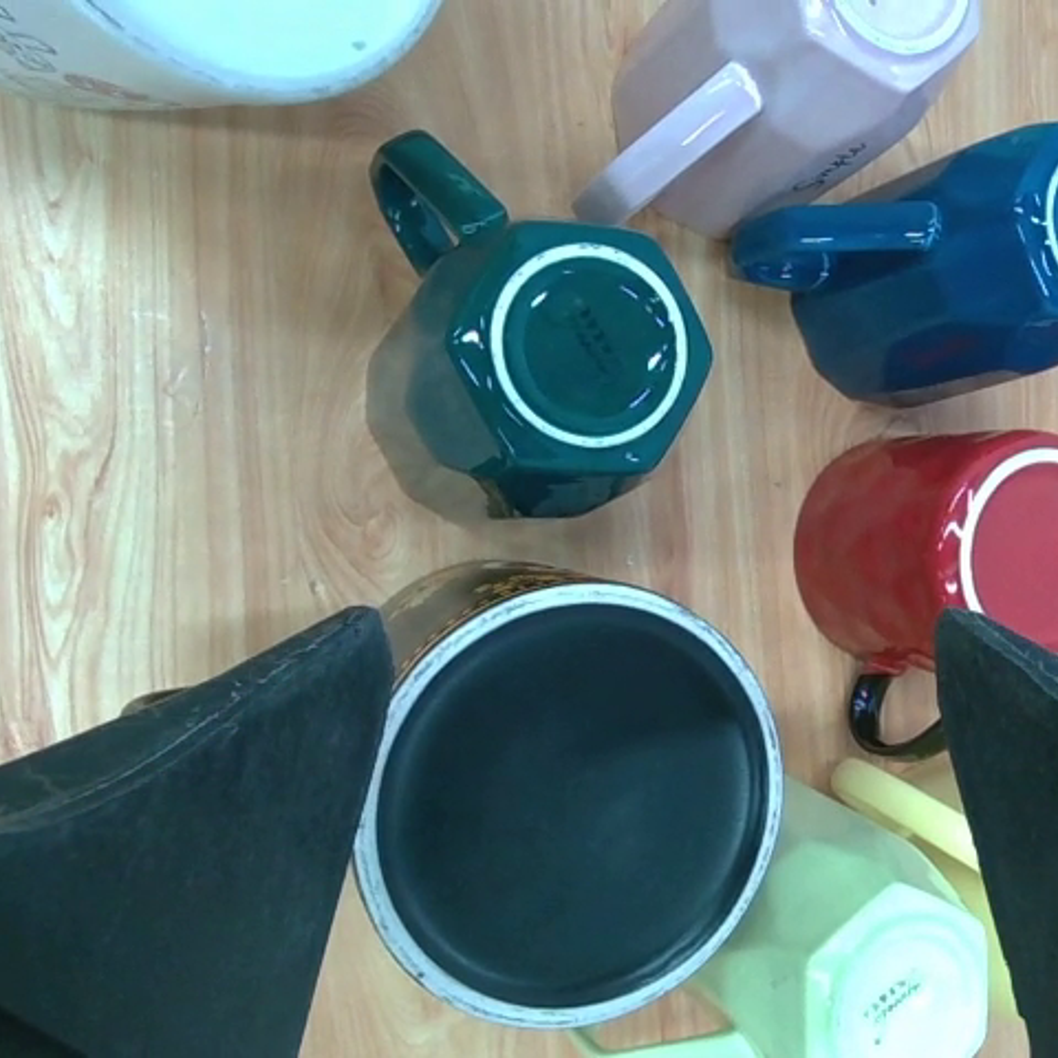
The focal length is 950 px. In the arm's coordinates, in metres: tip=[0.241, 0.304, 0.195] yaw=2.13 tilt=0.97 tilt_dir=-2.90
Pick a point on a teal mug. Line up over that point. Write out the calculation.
Teal mug: pixel (538, 369)
Spot straight below the gripper: (523, 613)
Error right in the image ≈ 0.003 m
Error up in the image ≈ 0.054 m
Image right, in the arm's axes = (cos(yaw), sin(yaw)) = (cos(2.13), sin(2.13)) = (-0.531, 0.848)
Image up, in the arm's axes = (-sin(yaw), cos(yaw)) = (-0.848, -0.531)
Move = error right × image right + error up × image up = 0.003 × (-0.531, 0.848) + 0.054 × (-0.848, -0.531) = (-0.047, -0.026) m
New position = tip + move = (0.241, 0.304) + (-0.047, -0.026) = (0.194, 0.278) m
Length of the move = √((-0.047)² + (-0.026)²) = 0.054 m
Lined up before moving (within 0.02 m)? 0.054 ≥ 0.02, so no
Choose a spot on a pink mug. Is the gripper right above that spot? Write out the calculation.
Pink mug: pixel (772, 89)
Spot straight below the gripper: (523, 613)
Error right in the image ≈ 0.074 m
Error up in the image ≈ 0.140 m
Image right, in the arm's axes = (cos(yaw), sin(yaw)) = (cos(2.13), sin(2.13)) = (-0.531, 0.848)
Image up, in the arm's axes = (-sin(yaw), cos(yaw)) = (-0.848, -0.531)
Move = error right × image right + error up × image up = 0.074 × (-0.531, 0.848) + 0.140 × (-0.848, -0.531) = (-0.158, -0.012) m
New position = tip + move = (0.241, 0.304) + (-0.158, -0.012) = (0.083, 0.292) m
Length of the move = √((-0.158)² + (-0.012)²) = 0.158 m
Lined up (within 0.02 m)? 0.158 ≥ 0.02, so no
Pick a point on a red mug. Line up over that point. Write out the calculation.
Red mug: pixel (968, 519)
Spot straight below the gripper: (523, 613)
Error right in the image ≈ 0.144 m
Error up in the image ≈ 0.022 m
Image right, in the arm's axes = (cos(yaw), sin(yaw)) = (cos(2.13), sin(2.13)) = (-0.531, 0.848)
Image up, in the arm's axes = (-sin(yaw), cos(yaw)) = (-0.848, -0.531)
Move = error right × image right + error up × image up = 0.144 × (-0.531, 0.848) + 0.022 × (-0.848, -0.531) = (-0.095, 0.110) m
New position = tip + move = (0.241, 0.304) + (-0.095, 0.110) = (0.146, 0.414) m
Length of the move = √((-0.095)² + 0.110²) = 0.145 m
Lined up before moving (within 0.02 m)? 0.145 ≥ 0.02, so no
